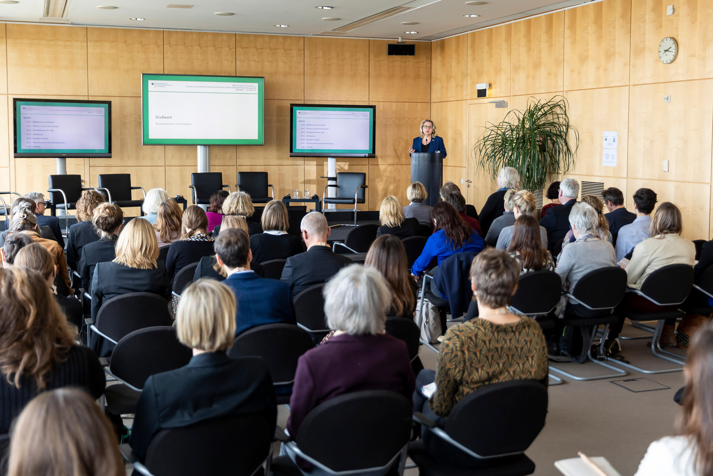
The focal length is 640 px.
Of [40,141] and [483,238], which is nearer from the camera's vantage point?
[483,238]

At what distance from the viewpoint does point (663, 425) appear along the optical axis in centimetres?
365

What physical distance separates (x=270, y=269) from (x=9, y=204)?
791 centimetres

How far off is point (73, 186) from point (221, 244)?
7.33 meters

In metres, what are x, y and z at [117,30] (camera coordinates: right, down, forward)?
(-4.02, -3.48, 10.72)

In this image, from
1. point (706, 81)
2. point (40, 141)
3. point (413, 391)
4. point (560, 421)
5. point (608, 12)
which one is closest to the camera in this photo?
point (413, 391)

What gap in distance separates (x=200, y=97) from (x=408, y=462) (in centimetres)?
907

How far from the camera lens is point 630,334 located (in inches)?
220

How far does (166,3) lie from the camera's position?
352 inches

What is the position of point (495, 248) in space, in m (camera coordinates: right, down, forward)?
(0.64, 0.05, 2.95)

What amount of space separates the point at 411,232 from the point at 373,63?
22.7 ft

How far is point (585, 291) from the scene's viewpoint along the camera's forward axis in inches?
170

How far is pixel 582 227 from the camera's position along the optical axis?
4602mm

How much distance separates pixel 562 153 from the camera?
918 cm

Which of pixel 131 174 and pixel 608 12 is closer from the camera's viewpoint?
pixel 608 12

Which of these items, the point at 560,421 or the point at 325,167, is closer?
the point at 560,421

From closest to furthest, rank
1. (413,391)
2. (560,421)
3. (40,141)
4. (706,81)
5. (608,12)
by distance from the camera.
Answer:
(413,391)
(560,421)
(706,81)
(608,12)
(40,141)

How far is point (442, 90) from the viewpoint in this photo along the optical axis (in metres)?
12.2

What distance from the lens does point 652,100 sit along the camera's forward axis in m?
7.69

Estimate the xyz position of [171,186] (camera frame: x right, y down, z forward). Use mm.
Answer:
(-3294, -921, 11367)

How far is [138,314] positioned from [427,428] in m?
1.67

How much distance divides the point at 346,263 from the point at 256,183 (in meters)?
7.08

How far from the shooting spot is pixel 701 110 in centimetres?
702
